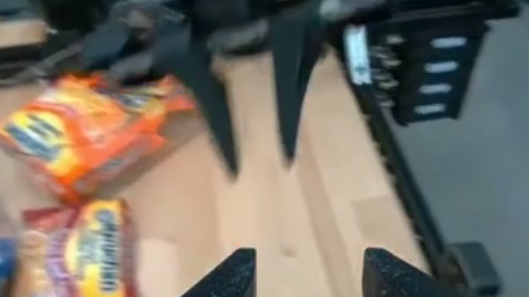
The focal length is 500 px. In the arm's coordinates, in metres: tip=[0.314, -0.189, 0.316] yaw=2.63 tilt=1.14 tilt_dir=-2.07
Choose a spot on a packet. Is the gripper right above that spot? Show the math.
Packet: pixel (76, 276)
Going straight down, the gripper lands: below the picture
Offset right in the picture: about -0.185 m
Offset up in the picture: about 0.194 m
Picture right, in the arm's axes = (cos(yaw), sin(yaw)) = (cos(2.63), sin(2.63)) = (-0.872, 0.490)
Picture up, in the arm's axes = (-sin(yaw), cos(yaw)) = (-0.490, -0.872)
Move = offset right * picture right + offset up * picture up = -0.185 * (-0.872, 0.490) + 0.194 * (-0.490, -0.872) = (0.066, -0.260) m
Goal = tip + move = (0.314, -0.189) + (0.066, -0.260) = (0.380, -0.449) m
Length of the move = sqrt(0.066^2 + (-0.260)^2) = 0.268 m
Lined up (within 0.02 m)? 0.268 >= 0.02, so no
